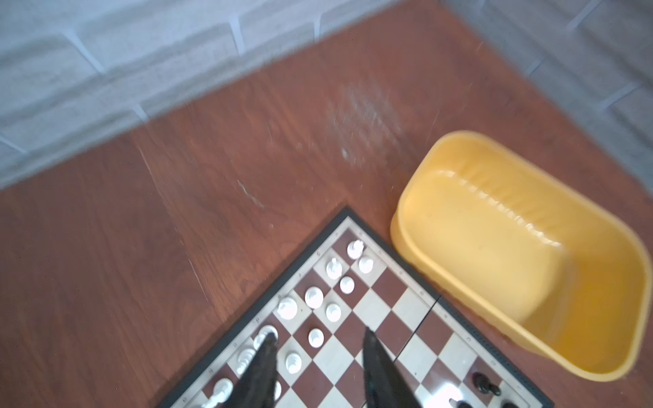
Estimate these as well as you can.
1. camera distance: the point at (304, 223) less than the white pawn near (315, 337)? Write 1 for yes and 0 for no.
0
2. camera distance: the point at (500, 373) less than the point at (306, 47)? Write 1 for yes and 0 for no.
1
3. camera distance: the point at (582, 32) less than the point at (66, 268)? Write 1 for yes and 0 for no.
0
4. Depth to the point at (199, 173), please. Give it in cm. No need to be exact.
~32 cm
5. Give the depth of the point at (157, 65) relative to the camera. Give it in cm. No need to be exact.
~31 cm
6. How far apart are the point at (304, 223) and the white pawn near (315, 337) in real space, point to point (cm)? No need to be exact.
~13 cm
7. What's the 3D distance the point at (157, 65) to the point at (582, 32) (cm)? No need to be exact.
~63 cm
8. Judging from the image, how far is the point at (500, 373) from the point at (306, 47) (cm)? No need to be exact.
~52 cm
